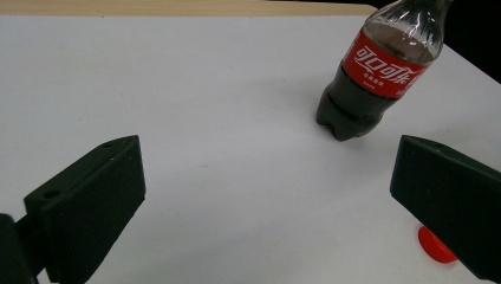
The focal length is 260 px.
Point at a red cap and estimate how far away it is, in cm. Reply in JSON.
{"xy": [435, 249], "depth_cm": 20.1}
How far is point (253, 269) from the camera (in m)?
0.17
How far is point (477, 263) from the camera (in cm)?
6.7
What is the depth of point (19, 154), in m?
0.17
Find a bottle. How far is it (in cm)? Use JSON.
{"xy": [395, 49], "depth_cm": 18.7}
